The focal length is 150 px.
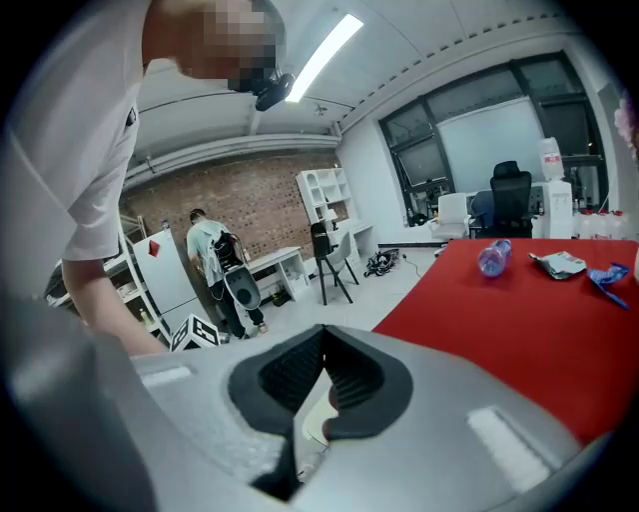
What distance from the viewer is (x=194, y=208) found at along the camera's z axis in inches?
70.25

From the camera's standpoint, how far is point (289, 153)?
100.58 inches

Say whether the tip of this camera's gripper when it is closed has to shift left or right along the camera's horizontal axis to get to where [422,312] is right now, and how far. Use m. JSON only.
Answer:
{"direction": "right", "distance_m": 0.209}

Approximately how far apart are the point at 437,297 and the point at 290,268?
2.41 m

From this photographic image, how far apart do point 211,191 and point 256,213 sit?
0.79 m

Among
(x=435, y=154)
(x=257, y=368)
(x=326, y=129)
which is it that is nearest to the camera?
(x=257, y=368)

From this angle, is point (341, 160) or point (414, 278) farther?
point (341, 160)

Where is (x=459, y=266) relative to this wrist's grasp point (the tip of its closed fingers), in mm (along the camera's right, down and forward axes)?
(397, -9, 238)

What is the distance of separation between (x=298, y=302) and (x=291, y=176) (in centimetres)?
219.4

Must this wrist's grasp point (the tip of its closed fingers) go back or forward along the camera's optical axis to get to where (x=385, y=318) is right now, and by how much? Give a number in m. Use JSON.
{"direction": "forward", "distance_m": 0.182}

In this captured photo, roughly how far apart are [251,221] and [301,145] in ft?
5.58

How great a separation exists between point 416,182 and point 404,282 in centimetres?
205.7

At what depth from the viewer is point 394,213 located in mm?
2685

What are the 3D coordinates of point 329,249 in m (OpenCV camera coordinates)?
(0.104, -0.026, 2.447)

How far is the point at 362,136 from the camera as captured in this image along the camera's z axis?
248.3 cm

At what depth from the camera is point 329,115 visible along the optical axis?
2.30 m

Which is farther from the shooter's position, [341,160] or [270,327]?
[341,160]

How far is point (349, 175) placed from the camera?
306.4 cm

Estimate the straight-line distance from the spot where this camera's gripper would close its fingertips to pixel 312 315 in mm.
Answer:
1725

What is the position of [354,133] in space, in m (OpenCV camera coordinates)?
(0.632, -2.372, 2.567)

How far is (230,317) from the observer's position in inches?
55.99

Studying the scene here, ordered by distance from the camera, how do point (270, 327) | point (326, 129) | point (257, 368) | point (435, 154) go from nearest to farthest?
point (257, 368) < point (270, 327) < point (435, 154) < point (326, 129)

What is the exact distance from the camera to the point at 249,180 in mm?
2211

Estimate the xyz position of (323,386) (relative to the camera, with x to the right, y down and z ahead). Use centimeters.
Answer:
(0.2, 90.8, 81.3)

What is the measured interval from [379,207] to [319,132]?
2105mm

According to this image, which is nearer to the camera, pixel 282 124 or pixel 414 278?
pixel 414 278

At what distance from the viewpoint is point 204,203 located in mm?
1862
